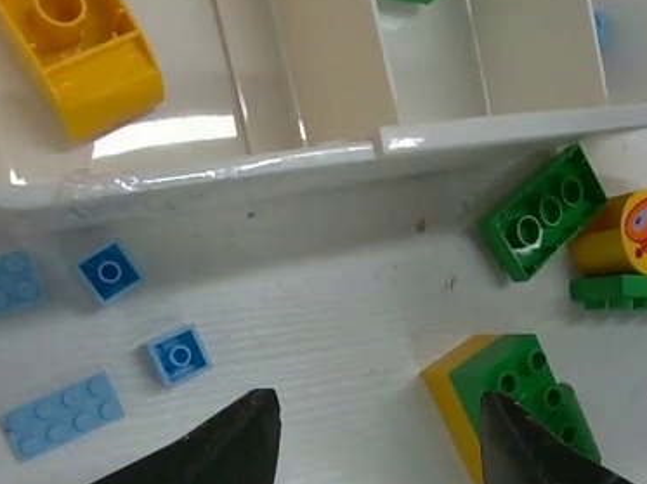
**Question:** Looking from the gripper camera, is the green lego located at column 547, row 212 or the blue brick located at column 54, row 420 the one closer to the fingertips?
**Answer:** The blue brick

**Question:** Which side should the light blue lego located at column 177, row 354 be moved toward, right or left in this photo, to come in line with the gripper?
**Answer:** Right

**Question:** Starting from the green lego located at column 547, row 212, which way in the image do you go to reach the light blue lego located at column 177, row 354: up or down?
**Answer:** Down

